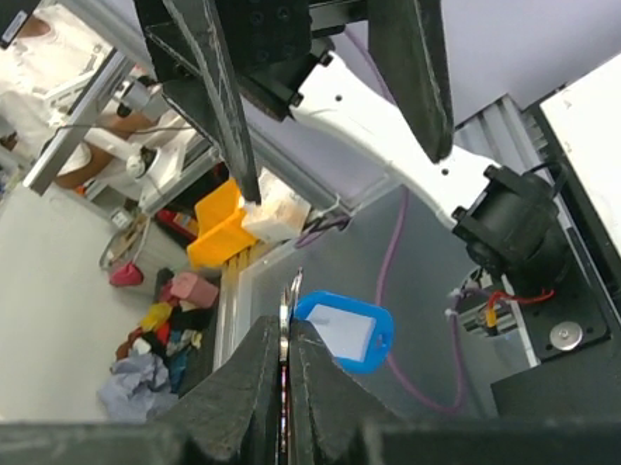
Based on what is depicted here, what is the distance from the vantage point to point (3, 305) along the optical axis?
2.27 metres

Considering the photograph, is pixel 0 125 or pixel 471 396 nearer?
pixel 471 396

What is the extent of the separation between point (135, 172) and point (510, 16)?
1024 mm

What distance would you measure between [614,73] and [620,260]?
0.25 m

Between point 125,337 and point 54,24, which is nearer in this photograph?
point 54,24

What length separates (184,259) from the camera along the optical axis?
287.8 cm

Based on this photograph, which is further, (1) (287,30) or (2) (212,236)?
(2) (212,236)

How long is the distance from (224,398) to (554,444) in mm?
63

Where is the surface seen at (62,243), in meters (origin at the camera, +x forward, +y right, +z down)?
(2.682, -1.221, 0.056)

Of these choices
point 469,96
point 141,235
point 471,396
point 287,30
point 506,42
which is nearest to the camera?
point 287,30

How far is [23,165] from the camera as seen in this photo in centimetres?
280.1

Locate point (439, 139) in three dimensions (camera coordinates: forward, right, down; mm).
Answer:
(159, 36, -26)

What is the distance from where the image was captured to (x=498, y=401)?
540 mm

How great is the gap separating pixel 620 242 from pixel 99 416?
2319mm

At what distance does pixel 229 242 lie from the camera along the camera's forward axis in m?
1.01

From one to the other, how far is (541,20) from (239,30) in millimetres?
608

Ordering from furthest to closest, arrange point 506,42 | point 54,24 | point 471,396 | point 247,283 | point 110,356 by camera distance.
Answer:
point 110,356
point 54,24
point 247,283
point 506,42
point 471,396

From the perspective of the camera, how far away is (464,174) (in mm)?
501

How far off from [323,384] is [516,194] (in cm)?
43.7

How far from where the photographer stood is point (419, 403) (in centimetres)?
60.2

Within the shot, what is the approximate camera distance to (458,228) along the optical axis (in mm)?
499

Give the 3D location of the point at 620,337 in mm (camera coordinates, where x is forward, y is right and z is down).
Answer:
(498, 279, 95)

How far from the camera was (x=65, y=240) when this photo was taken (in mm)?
2700
